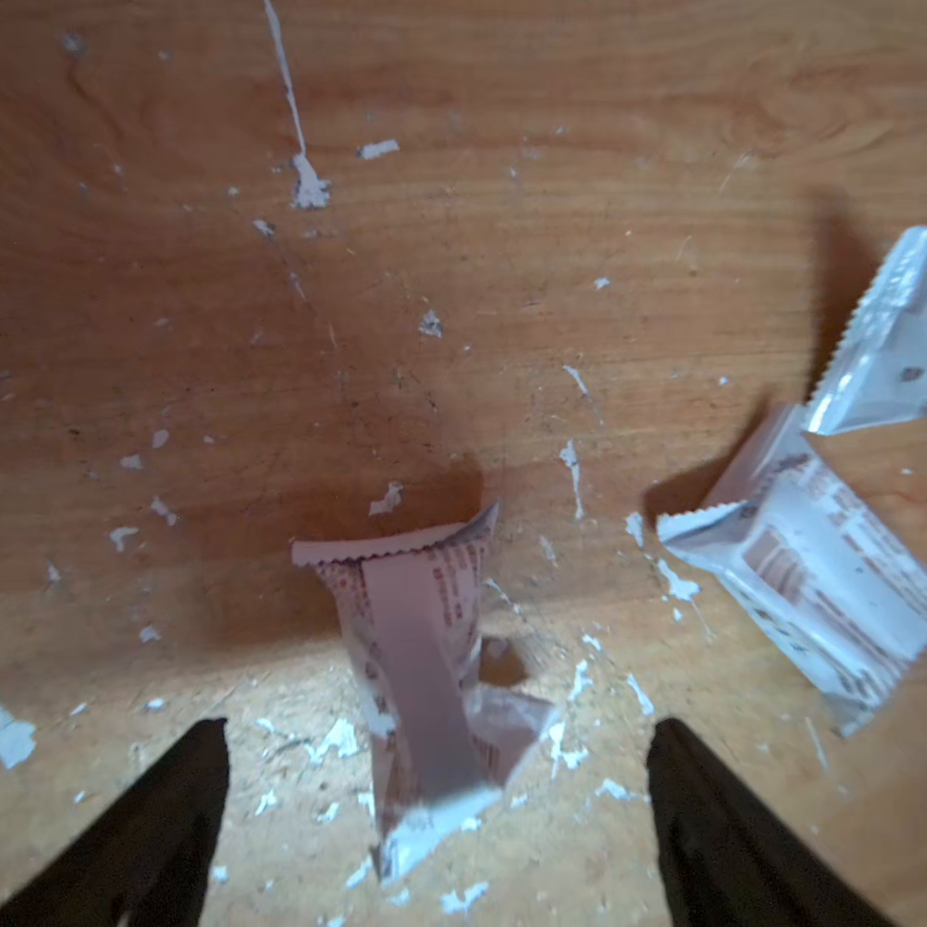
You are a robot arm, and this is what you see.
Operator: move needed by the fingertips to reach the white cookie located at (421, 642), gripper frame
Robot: Left: 0.1 inches, then up: 0.1 inches, then forward: 0.8 inches
